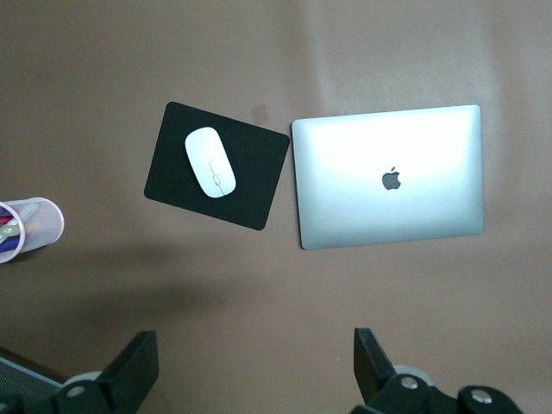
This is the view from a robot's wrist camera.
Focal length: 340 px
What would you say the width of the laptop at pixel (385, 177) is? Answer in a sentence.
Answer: For the laptop at pixel (385, 177), the width is 21.1cm.
